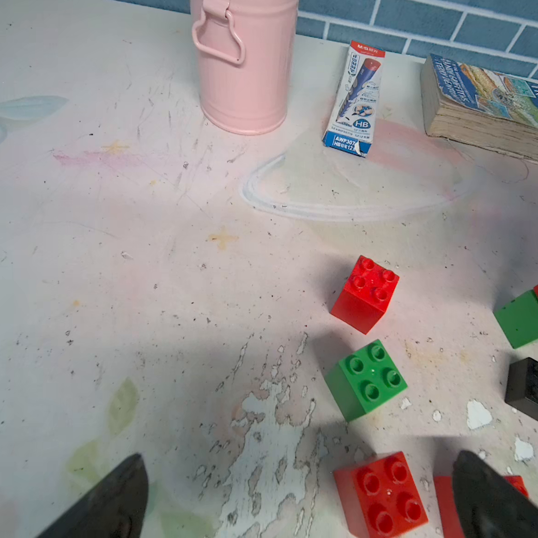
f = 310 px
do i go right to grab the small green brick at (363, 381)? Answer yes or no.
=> Yes.
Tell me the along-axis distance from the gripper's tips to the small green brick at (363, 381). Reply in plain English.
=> The remaining forward travel before the fingers are even with the small green brick at (363, 381) is 3.0 inches.
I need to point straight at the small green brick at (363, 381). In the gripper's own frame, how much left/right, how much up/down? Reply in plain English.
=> The alignment correction needed for the small green brick at (363, 381) in gripper coordinates is 1.5 inches right and 1.8 inches down.
